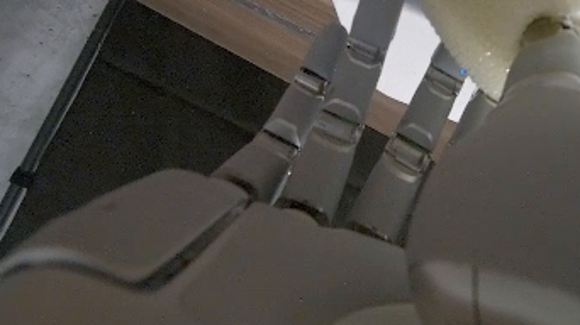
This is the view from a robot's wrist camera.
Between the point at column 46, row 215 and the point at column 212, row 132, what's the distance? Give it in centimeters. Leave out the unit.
28.7
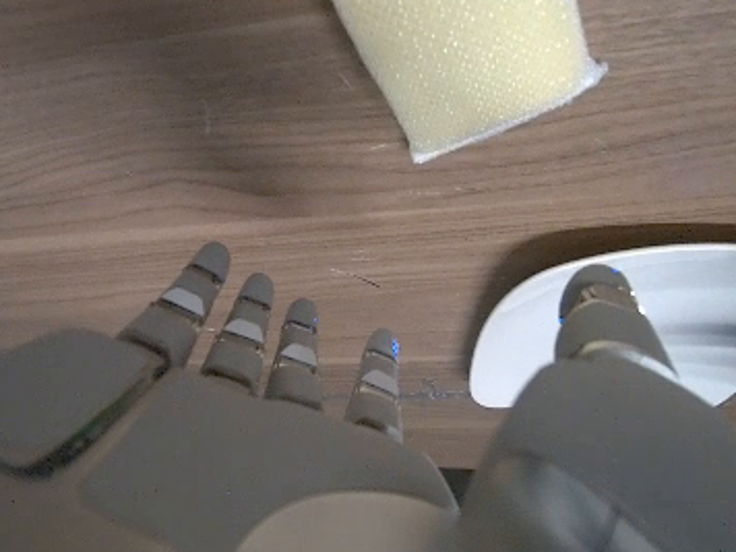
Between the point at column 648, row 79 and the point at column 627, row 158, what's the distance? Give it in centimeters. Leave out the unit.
4.0
